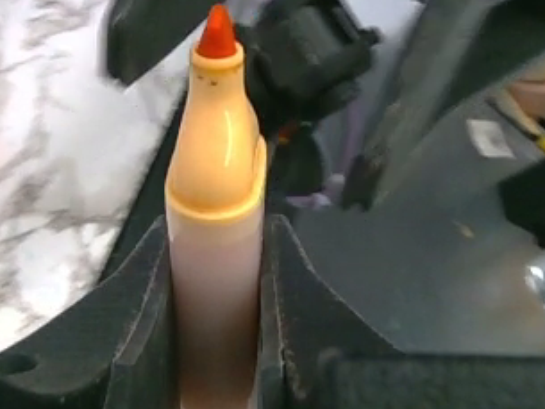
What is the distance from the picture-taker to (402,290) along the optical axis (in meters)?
0.632

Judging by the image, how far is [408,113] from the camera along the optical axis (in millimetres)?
105

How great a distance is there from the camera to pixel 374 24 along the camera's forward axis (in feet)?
1.525

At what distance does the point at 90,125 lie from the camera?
483 millimetres

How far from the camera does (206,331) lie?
113 millimetres

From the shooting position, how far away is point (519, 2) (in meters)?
0.148

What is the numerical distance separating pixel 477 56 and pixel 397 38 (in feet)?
1.106

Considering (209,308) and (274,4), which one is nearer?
(209,308)

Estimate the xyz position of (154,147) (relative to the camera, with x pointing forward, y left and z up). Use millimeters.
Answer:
(513, 87, 43)

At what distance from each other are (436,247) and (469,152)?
0.174 m

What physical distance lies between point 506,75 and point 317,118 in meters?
0.357

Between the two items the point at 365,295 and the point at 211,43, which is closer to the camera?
the point at 211,43

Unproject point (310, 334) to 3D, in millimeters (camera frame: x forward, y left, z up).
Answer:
(85, -4, -15)

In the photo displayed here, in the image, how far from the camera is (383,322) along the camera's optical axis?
0.596 m

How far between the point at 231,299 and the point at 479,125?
2.659 feet

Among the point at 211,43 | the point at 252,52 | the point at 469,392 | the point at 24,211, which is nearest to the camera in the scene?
the point at 469,392

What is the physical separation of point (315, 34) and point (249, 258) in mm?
376

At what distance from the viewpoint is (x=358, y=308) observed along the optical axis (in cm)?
58.3

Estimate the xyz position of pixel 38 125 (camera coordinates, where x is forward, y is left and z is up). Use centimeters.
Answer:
(45.6, 15.5, 5.2)

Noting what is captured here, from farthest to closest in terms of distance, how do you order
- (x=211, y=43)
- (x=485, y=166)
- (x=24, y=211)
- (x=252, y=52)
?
1. (x=485, y=166)
2. (x=252, y=52)
3. (x=24, y=211)
4. (x=211, y=43)

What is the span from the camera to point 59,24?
0.500 metres

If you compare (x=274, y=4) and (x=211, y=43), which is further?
(x=274, y=4)
